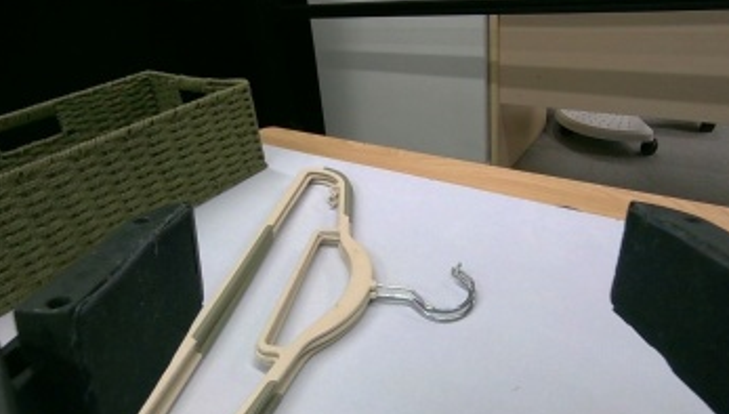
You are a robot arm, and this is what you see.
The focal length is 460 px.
What's the range from the camera to pixel (x=690, y=110)? (Unit: m) Number only.
1.2
Work out how far pixel (x=593, y=131) is from the camera's viewpoint. (Unit: m) Number only.
1.8
Tell me the distance from the viewpoint to pixel (x=515, y=112). (Unit: m) Number only.
1.7
Estimate depth: pixel (x=206, y=164). (Unit: m) Number only.
0.6
